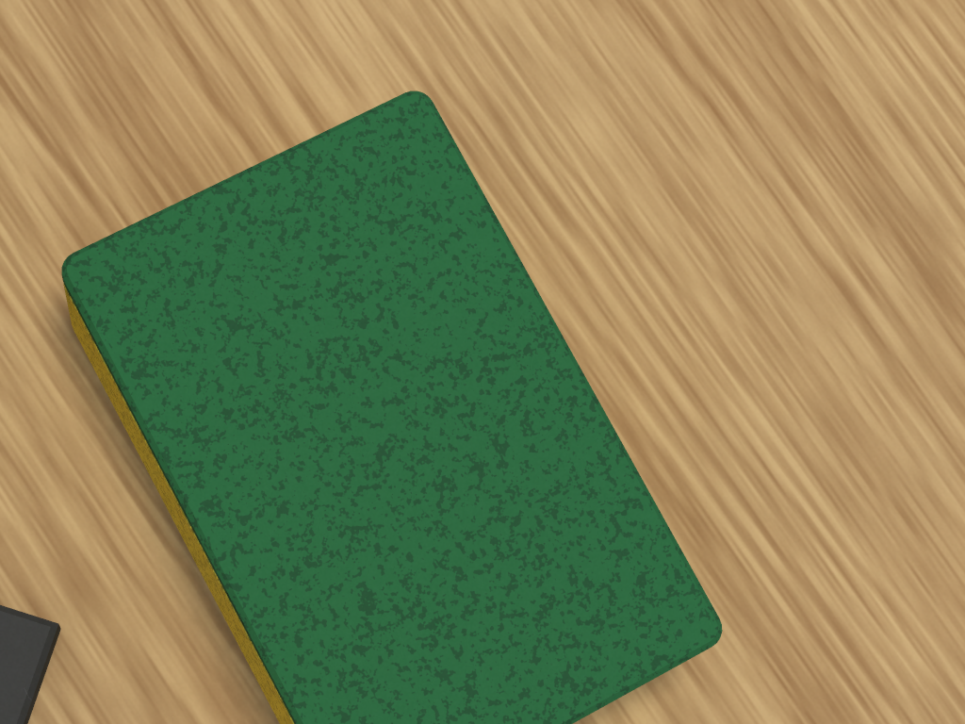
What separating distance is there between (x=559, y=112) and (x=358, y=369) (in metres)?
0.09

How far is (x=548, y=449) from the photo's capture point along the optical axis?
0.43 meters

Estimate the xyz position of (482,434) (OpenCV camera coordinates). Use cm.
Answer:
(0.0, 1.3, 43.4)

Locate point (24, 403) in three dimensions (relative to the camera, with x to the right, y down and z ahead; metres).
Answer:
(-0.087, 0.008, 0.467)

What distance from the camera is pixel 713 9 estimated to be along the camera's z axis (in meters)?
0.50

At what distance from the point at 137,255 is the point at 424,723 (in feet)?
0.32

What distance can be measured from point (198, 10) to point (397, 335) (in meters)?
0.09

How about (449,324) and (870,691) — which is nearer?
(449,324)

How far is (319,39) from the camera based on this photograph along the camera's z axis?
489 mm

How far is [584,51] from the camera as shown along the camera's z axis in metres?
0.50

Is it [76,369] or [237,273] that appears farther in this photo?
[76,369]

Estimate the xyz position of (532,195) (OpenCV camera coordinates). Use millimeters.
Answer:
(10, -33, 488)

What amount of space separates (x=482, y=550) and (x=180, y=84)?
0.12 meters

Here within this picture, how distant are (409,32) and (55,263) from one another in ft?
0.28

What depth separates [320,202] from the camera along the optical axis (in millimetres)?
440

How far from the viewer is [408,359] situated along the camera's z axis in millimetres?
435

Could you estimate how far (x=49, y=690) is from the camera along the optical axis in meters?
0.46

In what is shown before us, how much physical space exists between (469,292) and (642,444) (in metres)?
0.06

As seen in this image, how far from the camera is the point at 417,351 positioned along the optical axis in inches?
17.16

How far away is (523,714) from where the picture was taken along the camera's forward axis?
424 millimetres

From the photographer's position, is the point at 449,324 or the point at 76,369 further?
the point at 76,369
